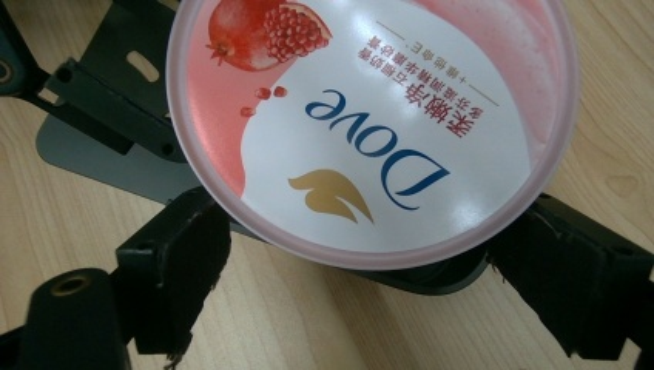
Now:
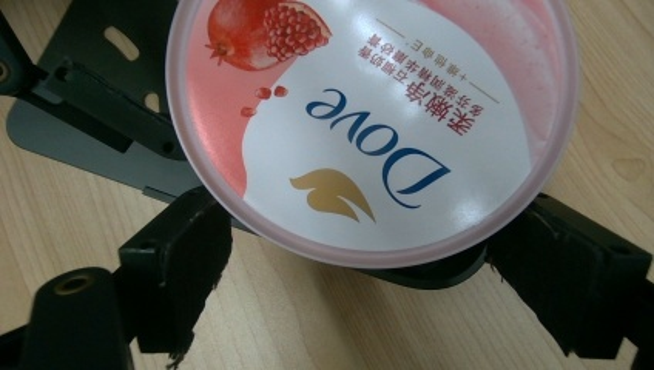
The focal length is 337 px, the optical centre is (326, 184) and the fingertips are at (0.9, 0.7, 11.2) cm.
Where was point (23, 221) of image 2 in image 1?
[48, 232]
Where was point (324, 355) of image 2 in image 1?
[330, 363]
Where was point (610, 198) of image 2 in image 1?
[604, 213]
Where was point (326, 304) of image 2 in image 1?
[331, 312]
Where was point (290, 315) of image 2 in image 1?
[297, 324]
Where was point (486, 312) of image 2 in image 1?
[486, 323]
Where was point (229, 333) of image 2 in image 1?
[239, 340]
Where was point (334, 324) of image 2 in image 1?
[340, 332]
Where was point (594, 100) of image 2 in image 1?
[587, 119]
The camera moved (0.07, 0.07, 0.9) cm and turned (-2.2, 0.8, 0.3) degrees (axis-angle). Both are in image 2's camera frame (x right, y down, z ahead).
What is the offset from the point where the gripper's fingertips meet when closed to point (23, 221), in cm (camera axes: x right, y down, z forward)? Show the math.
In image 1: (48, 232)
Lens distortion: small
Without the rotation = (48, 232) rotated by (2.2, -0.8, -0.3) degrees = (42, 221)
Shift in x = 42 - 23 = 19 px
Pixels from centre = 42 - 326 = -284 px
Depth = (focal length * move right - pixels from centre * move ahead) / shift = (337 * 0.07 - (-284) * 0.9) / 19 = (23.59 - (-255.6)) / 19 = 279.19 / 19 = 14.7 cm
Right of the camera ~ -13.4 cm
Down from the camera ~ 1.6 cm
Offset = (right, down, depth) - fingertips = (-13.4, 1.6, 14.7) - (0.9, 0.7, 11.2) = (-14.3, 0.9, 3.5) cm
If I closed now, would that point be between the fingertips? no
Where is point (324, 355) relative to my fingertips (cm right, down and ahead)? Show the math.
In image 1: (330, 363)
Lens distortion: small
Without the rotation = (330, 363) rotated by (2.2, -0.8, -0.3) degrees = (326, 347)
Shift in y = 347 - 355 = -8 px, too small to triangulate
Estimated depth ~ 14.4 cm
Right of the camera = (x - centre x) * depth / focal length = (324 - 326) * 14.4 / 337 = -0.1 cm
Down from the camera = (y - centre y) * depth / focal length = (355 - 184) * 14.4 / 337 = 7.3 cm
Offset = (right, down, depth) - fingertips = (-0.1, 7.3, 14.4) - (0.9, 0.7, 11.2) = (-1.0, 6.6, 3.2) cm
If I closed now, would that point be between the fingertips? no
